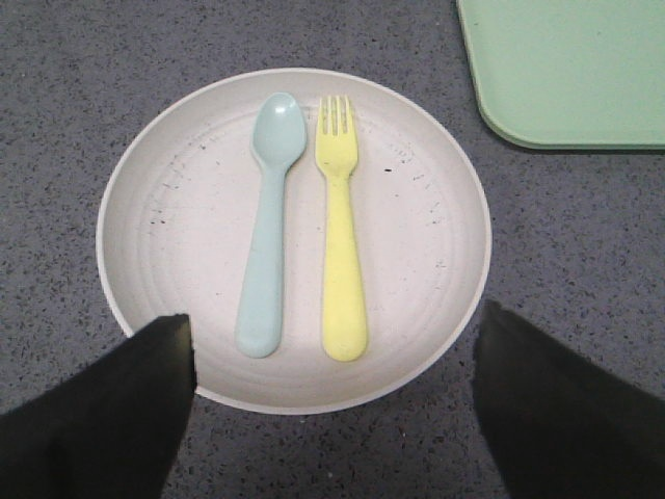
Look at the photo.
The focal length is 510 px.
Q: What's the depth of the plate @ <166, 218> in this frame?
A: about 280mm
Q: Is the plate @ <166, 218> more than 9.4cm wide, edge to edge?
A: yes
